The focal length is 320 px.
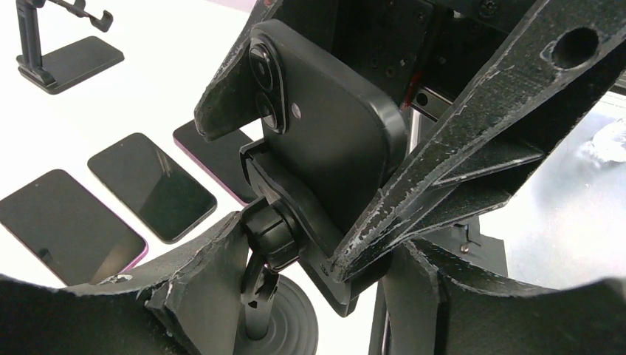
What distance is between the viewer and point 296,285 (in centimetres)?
31.7

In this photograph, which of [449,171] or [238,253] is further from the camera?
[238,253]

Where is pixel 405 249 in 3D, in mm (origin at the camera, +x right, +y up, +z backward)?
(27, -21, -99)

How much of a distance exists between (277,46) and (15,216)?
14.26 inches

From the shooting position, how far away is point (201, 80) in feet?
1.547

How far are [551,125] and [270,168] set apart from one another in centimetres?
10.2

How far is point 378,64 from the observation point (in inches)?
5.73

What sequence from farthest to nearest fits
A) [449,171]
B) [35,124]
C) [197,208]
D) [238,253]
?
[35,124] → [197,208] → [238,253] → [449,171]

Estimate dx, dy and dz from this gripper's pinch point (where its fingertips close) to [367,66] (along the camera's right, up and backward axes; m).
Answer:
(0.025, 0.071, 0.000)

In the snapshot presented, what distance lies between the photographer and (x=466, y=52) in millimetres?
130

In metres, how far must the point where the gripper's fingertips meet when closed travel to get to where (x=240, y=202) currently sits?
0.232

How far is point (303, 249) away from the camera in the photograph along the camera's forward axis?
0.128m

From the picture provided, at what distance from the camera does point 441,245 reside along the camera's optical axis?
37.9cm

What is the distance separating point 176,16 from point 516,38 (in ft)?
2.022

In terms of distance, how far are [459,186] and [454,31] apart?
6.4cm

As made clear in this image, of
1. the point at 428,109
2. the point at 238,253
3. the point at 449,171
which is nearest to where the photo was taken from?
the point at 449,171

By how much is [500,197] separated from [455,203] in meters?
0.020

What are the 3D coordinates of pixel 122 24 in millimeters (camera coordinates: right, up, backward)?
(-319, 256, -519)

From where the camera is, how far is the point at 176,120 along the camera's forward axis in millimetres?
421

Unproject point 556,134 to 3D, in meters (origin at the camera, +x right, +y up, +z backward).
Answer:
(0.076, 0.014, -0.100)

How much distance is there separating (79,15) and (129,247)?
1.065 feet

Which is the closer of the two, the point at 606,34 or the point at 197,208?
the point at 606,34

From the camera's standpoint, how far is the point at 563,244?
407mm

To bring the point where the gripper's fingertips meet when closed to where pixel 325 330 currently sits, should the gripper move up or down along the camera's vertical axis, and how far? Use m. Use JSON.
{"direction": "down", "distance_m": 0.124}

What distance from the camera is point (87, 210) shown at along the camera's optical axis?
32.6 centimetres

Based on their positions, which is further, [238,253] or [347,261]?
[238,253]

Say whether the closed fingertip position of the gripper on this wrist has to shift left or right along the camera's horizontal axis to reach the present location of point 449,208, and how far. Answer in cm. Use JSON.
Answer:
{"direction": "right", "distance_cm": 4.9}
